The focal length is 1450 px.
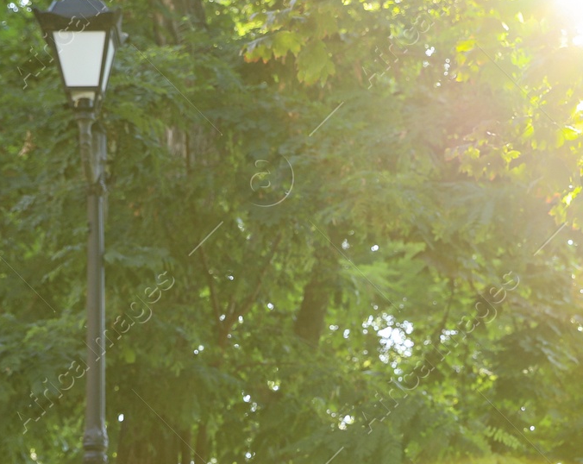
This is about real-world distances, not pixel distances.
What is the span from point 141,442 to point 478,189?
13.5 feet

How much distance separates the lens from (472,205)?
13.1 meters

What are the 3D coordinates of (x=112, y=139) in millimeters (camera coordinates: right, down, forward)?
(-1611, -830, 13482)

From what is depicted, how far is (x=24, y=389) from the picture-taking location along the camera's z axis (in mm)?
12407

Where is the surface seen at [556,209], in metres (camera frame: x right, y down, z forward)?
(1.55, -0.14, 8.43)

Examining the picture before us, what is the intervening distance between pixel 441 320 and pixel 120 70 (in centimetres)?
472

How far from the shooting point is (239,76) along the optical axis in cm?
1433

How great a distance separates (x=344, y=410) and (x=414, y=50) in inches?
147

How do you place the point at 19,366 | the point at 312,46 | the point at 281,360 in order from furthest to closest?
the point at 281,360
the point at 19,366
the point at 312,46

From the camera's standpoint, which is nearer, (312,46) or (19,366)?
(312,46)

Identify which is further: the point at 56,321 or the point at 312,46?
the point at 56,321

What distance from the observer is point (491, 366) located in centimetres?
1537

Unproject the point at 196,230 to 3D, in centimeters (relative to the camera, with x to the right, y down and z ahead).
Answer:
(-92, -1, 1425)

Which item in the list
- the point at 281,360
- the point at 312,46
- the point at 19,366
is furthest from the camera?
the point at 281,360

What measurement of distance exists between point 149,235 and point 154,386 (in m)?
1.47

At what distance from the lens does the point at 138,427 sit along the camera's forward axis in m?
13.5

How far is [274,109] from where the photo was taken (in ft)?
45.9

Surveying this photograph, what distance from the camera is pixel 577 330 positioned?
594 inches

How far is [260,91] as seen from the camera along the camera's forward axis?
1416 cm

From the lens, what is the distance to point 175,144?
14865 mm

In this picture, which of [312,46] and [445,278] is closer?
[312,46]

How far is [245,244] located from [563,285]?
11.2 ft

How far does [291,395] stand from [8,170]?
11.2ft
